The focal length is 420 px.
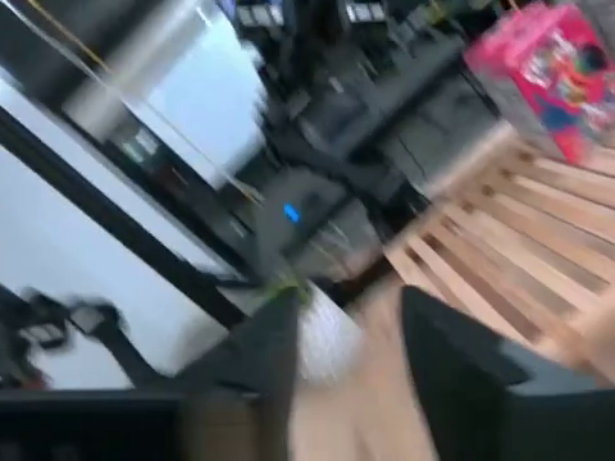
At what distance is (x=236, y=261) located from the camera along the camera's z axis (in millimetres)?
3363

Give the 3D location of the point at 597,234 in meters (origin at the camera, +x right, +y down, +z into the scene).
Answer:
(0.220, 0.003, 0.309)

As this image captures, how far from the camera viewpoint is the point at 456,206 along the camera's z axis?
1.553 ft

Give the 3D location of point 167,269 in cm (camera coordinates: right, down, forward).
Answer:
(-24.4, 6.8, 72.7)

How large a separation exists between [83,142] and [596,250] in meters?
3.135

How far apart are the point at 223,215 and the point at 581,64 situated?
3024 mm

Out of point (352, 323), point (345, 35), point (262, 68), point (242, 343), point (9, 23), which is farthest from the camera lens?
point (9, 23)

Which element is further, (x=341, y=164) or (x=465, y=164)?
(x=465, y=164)

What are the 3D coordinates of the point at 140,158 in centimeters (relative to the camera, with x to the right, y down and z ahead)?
(-119.1, -51.6, 297.3)

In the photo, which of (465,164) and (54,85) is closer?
(465,164)

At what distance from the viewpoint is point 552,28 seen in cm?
34.0

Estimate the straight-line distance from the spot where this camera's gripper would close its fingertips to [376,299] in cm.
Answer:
66.6

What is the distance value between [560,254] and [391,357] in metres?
0.355

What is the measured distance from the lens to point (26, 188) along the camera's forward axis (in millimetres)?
2331

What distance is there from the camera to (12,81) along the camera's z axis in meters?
2.659

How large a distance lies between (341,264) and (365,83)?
29.59 inches

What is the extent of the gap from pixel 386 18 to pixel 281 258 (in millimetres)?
731

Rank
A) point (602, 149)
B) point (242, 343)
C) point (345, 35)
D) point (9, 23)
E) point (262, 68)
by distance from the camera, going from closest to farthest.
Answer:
point (242, 343)
point (602, 149)
point (345, 35)
point (262, 68)
point (9, 23)

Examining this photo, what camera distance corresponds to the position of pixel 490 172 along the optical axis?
1.548ft

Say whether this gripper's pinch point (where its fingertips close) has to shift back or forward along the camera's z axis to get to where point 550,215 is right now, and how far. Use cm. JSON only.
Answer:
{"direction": "forward", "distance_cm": 25.0}

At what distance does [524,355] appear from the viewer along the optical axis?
67 millimetres

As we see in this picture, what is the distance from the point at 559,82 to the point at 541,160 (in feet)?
0.305

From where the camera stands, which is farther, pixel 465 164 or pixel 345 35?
pixel 465 164

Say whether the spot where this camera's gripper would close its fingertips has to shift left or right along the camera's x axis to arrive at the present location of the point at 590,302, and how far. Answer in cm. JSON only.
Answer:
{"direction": "right", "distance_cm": 17.7}

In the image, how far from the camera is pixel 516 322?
301 millimetres

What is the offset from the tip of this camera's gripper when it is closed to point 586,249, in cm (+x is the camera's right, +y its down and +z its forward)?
(19.7, -0.4, 19.8)

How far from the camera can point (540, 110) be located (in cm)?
35.5
